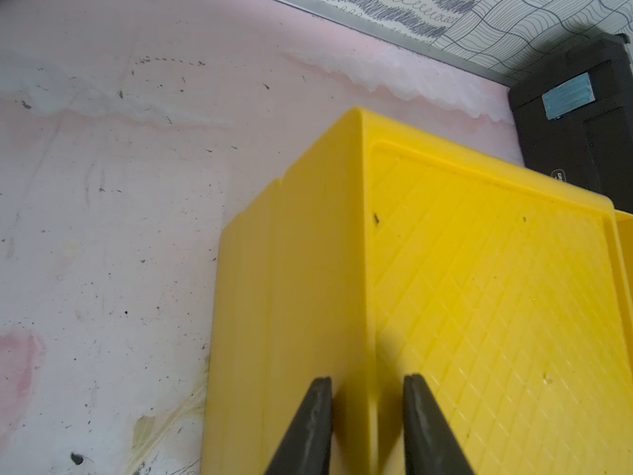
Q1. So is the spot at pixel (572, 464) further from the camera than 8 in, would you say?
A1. No.

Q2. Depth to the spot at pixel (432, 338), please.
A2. 3.8 in.

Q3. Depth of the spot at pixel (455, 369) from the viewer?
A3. 3.9 in.

